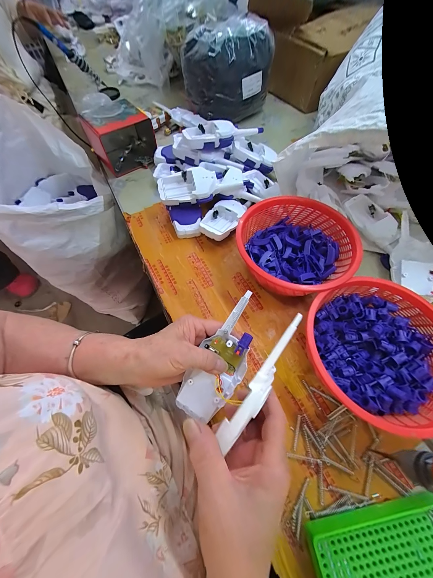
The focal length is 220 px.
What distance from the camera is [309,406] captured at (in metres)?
0.293

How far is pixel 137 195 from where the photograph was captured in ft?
1.569

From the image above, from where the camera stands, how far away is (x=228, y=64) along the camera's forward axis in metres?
0.490

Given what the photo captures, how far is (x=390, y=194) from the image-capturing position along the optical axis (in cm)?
40.8

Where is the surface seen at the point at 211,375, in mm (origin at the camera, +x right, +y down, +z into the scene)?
(-6, 104, 258)

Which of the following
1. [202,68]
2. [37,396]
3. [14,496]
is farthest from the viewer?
[202,68]

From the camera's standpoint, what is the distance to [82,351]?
0.251 metres

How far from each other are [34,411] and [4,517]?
0.060 m

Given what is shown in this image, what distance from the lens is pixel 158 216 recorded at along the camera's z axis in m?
0.450

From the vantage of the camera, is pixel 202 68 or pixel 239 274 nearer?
pixel 239 274

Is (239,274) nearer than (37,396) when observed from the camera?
No

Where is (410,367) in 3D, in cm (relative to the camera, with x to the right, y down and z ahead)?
(24.8, 10.0, 27.5)

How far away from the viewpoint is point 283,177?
17.06 inches

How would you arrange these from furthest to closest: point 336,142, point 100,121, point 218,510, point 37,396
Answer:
point 100,121
point 336,142
point 37,396
point 218,510

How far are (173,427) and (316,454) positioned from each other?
182 millimetres

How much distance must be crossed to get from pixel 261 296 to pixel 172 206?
24.3cm

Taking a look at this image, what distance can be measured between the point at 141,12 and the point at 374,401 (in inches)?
33.54

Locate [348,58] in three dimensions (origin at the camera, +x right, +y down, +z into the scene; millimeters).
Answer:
(265, -462, 433)

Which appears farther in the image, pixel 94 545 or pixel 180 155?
pixel 180 155

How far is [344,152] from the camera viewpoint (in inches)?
16.93

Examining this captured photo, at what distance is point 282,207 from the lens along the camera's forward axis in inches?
15.04

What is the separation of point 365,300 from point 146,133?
24.50 inches

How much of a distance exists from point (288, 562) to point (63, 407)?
0.280 meters
